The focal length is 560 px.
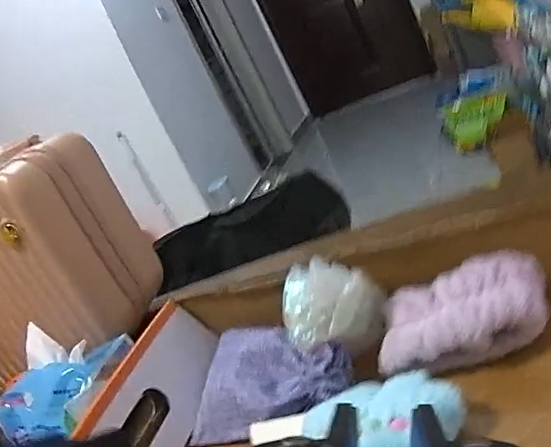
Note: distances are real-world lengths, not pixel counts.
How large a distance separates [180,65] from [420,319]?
3050 mm

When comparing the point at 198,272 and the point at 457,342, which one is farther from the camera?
the point at 198,272

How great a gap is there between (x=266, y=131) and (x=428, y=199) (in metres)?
1.824

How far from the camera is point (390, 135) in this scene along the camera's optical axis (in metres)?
3.482

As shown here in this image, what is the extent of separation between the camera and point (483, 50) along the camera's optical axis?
259.3 centimetres

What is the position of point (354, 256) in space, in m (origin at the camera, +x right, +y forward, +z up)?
(0.051, 0.362, -0.021)

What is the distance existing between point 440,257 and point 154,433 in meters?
0.225

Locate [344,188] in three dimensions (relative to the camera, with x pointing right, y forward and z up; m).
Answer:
(0.369, 3.028, 0.190)

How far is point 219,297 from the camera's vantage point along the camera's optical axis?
424 millimetres

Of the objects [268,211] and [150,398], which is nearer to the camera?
[150,398]

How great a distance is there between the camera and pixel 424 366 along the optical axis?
30.5 cm

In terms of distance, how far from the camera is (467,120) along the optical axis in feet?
8.248

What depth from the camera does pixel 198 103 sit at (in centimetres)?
319.0

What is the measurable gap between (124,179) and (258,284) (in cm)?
266.1

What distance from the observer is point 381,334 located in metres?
0.336

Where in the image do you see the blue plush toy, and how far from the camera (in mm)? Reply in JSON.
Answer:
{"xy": [388, 420], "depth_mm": 253}

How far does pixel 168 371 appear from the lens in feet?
1.297

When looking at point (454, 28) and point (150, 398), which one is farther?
point (454, 28)
